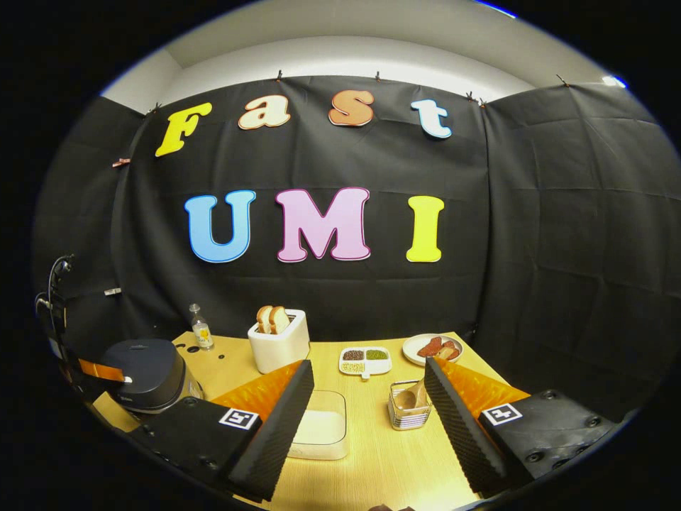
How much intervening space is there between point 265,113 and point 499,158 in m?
1.24

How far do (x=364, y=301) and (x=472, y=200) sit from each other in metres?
0.75

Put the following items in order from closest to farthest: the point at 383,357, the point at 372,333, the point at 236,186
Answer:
the point at 383,357 < the point at 236,186 < the point at 372,333

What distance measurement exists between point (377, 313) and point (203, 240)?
2.613 feet

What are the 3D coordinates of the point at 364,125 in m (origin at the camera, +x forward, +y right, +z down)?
(0.841, 0.089, -0.653)

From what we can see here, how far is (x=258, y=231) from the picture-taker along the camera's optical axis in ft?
2.68

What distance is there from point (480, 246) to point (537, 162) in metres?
0.62

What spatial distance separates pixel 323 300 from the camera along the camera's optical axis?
0.88 m

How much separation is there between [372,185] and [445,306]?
697 mm

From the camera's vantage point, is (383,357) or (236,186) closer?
(383,357)

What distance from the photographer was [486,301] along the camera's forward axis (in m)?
0.94

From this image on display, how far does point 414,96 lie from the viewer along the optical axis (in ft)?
2.91

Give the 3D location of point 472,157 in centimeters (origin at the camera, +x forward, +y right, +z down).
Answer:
(94.2, 67.6, -60.3)

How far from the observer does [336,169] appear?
0.84 meters

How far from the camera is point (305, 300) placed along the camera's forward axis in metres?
0.87

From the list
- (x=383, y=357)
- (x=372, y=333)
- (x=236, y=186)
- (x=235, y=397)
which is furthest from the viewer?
(x=372, y=333)

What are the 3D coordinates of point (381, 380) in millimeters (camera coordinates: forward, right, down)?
(527, 104, 388)

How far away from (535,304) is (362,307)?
78.2 cm

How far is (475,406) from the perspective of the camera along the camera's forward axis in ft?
0.21

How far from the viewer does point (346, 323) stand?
89.4 centimetres

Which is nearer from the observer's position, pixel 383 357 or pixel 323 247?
pixel 383 357

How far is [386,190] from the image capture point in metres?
0.88

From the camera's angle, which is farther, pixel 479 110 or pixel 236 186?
pixel 479 110
